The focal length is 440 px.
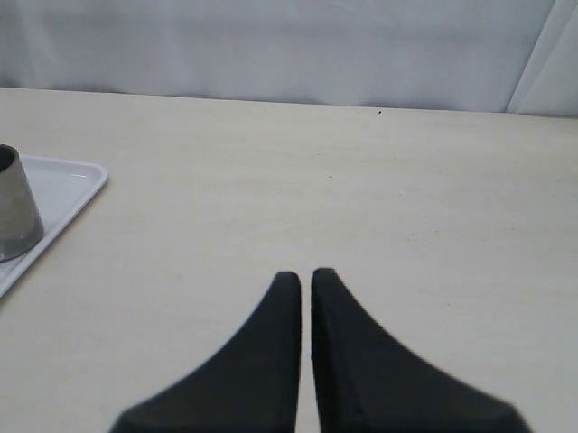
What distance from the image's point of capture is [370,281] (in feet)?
1.308

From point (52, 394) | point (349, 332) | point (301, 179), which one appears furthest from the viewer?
point (301, 179)

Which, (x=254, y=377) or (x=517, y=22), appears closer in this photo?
(x=254, y=377)

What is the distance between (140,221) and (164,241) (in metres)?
0.041

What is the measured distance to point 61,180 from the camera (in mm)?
502

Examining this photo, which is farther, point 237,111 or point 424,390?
point 237,111

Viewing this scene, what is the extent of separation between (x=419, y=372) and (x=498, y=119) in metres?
0.723

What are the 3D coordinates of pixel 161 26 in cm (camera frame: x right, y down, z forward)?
(-18.9, -25.7, 66.7)

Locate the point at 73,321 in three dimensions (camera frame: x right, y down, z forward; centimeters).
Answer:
(-16.7, 9.5, 34.8)

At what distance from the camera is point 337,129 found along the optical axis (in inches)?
25.51

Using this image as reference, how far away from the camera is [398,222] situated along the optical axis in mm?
472

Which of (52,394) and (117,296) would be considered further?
(117,296)

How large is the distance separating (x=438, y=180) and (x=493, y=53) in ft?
0.816

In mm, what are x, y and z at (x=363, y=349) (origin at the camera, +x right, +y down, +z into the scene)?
(13, 25, 76)

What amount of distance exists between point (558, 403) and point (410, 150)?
0.360 m

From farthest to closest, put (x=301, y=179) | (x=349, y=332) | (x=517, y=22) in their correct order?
(x=517, y=22), (x=301, y=179), (x=349, y=332)

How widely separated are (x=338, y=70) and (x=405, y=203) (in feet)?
0.910

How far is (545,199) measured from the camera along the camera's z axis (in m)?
0.521

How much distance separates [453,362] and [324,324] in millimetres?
290

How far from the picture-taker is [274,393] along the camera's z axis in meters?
0.061

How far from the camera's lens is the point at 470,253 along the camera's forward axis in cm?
43.6

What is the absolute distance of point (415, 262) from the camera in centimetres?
42.2

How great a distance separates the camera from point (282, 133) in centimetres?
62.8
